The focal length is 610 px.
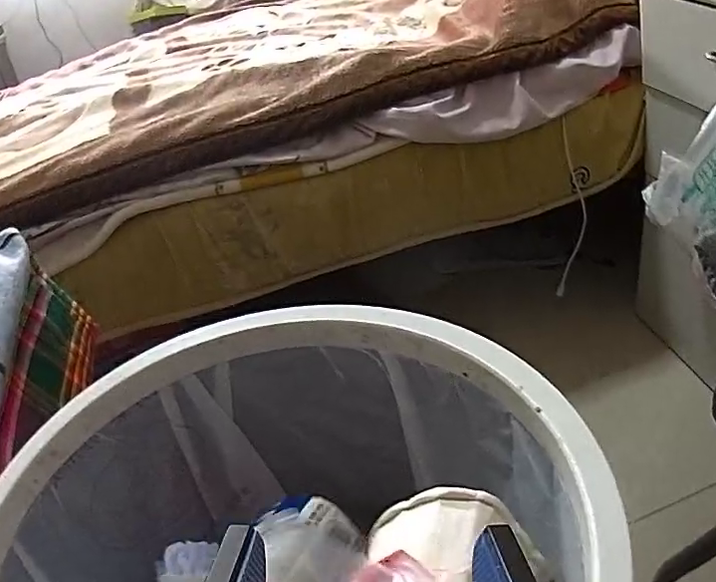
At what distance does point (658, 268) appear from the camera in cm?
86.6

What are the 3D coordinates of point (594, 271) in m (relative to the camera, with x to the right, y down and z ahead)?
(0.402, -0.042, 1.000)

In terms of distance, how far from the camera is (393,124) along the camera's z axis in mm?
762

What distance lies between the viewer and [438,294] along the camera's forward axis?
1105 millimetres

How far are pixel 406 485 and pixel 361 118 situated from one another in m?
0.580

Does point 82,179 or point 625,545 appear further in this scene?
point 82,179

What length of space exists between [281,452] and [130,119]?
0.798 m

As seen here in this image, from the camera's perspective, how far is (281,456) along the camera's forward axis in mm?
296

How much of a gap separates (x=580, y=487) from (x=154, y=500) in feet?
0.645

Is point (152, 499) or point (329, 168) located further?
point (329, 168)

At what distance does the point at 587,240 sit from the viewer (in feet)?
3.176

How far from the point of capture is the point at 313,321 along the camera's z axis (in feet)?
0.868

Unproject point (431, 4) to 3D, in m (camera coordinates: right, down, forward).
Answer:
(0.139, -0.560, 1.096)

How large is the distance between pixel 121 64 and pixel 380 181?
1.068 m

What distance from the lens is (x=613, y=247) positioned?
977mm

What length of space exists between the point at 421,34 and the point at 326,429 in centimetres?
93.3

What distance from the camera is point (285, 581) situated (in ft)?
0.643

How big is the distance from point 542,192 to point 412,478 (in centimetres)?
64.3

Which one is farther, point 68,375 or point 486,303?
point 486,303

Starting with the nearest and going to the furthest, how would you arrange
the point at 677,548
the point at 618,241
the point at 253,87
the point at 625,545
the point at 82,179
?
the point at 625,545, the point at 677,548, the point at 82,179, the point at 253,87, the point at 618,241

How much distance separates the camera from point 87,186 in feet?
2.372

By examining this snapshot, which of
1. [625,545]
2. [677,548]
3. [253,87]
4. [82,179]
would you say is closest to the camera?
[625,545]

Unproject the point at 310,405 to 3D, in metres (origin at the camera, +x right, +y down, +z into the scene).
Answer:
(-0.022, 0.053, 0.281)
